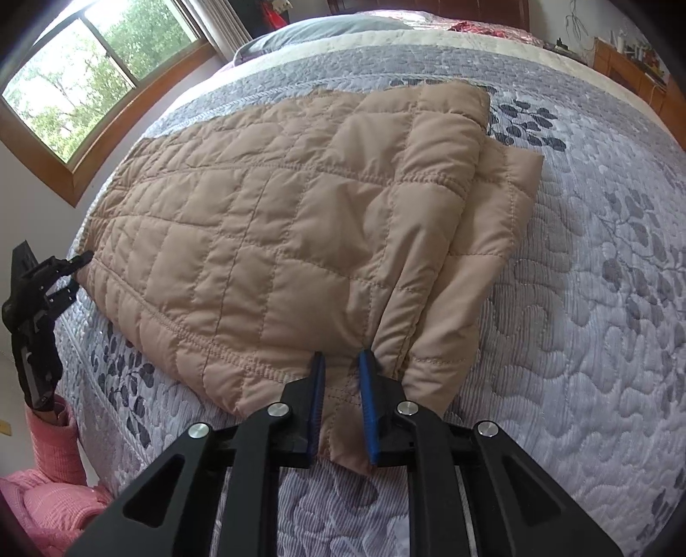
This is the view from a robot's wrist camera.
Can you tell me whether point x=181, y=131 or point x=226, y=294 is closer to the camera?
point x=226, y=294
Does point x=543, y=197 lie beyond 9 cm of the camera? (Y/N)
Y
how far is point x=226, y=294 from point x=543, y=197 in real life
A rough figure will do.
22 cm
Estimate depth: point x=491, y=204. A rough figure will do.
11 cm
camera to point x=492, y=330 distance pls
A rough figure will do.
12 cm
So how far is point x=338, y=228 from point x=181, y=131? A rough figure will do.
30 cm
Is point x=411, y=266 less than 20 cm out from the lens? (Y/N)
Y
